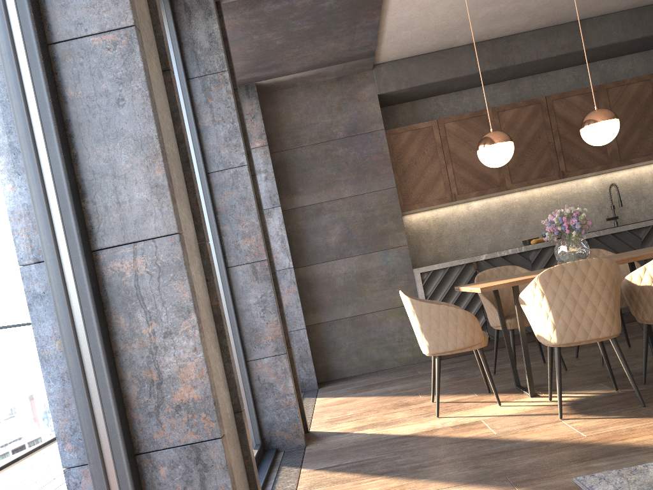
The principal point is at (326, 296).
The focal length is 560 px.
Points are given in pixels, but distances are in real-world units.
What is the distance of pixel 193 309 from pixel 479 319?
447 cm

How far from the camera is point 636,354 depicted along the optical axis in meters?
4.20

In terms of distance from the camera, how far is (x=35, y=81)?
5.09 feet

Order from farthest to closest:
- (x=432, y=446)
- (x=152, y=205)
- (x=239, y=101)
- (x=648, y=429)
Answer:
(x=239, y=101)
(x=432, y=446)
(x=648, y=429)
(x=152, y=205)

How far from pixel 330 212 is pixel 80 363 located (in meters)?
4.42

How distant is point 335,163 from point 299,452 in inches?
128

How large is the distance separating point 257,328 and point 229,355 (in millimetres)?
1585

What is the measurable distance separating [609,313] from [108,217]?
8.32 ft

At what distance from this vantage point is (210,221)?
3.46 meters

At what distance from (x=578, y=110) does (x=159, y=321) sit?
5538 millimetres

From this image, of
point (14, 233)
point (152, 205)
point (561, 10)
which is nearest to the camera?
point (14, 233)

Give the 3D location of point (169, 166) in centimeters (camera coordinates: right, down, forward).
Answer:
(-49, -41, 178)

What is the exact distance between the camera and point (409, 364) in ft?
18.9

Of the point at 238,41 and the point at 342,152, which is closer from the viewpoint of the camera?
the point at 238,41

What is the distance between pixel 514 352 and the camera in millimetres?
4127

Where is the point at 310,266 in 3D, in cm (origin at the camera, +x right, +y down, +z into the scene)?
(-16, -31, 576)

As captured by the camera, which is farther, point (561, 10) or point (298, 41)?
point (561, 10)

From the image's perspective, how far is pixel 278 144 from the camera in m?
5.74

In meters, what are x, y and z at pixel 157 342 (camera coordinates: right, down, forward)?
(-0.49, 0.13, 1.62)

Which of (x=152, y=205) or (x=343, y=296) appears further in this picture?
(x=343, y=296)

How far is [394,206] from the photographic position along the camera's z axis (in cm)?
572

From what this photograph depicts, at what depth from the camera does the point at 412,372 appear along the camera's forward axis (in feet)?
17.5

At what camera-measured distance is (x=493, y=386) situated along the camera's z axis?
358 centimetres
